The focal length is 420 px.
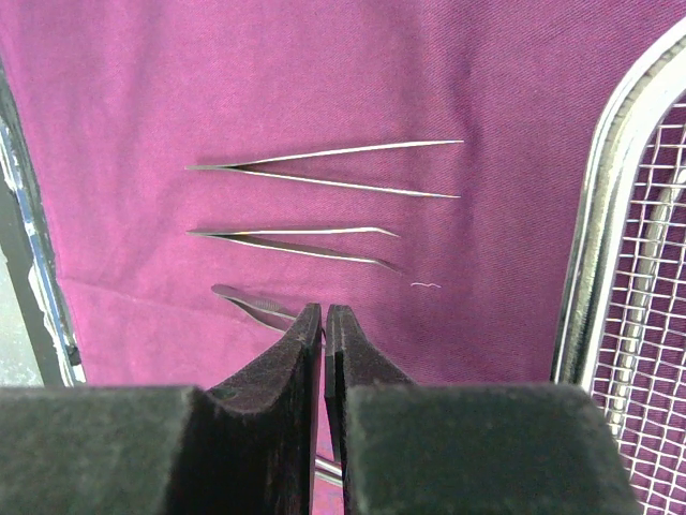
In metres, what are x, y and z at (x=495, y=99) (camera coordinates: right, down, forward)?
(0.046, -0.048, 0.127)

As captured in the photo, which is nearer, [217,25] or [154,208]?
[217,25]

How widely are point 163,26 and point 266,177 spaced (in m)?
0.086

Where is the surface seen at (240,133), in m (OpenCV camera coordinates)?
(-0.045, -0.055, 0.184)

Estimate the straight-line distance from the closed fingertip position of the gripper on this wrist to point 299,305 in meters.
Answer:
0.047

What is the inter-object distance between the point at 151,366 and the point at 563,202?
0.866 feet

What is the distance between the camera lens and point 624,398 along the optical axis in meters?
0.130

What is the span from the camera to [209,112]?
190 millimetres

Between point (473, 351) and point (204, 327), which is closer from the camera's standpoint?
point (473, 351)

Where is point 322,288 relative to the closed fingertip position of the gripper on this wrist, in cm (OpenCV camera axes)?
(-0.3, -0.6, 3.4)

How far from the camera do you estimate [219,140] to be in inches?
7.54

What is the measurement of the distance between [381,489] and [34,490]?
0.080 feet

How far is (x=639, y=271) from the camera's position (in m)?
0.119

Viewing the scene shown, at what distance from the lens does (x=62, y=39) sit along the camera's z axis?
0.233 meters

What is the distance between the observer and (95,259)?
279mm

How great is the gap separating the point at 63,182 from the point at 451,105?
0.852ft

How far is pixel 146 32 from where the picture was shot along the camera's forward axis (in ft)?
0.647

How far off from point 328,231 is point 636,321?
0.358 feet

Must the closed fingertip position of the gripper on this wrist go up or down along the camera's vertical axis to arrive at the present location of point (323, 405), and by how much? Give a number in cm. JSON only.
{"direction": "down", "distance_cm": 5.2}

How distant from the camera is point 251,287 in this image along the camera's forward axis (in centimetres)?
20.8

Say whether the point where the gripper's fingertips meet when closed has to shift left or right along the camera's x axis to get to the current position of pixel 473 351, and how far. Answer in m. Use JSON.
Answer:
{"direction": "right", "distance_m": 0.053}

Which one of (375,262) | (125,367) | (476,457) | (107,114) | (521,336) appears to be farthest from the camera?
(125,367)

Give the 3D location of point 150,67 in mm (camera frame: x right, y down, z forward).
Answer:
(-94, -93, 202)

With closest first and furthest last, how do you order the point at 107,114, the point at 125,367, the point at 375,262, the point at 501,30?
the point at 501,30
the point at 375,262
the point at 107,114
the point at 125,367

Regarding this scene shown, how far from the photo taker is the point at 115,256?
26.5 cm

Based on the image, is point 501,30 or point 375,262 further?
point 375,262

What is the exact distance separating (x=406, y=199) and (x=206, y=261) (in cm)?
11.9
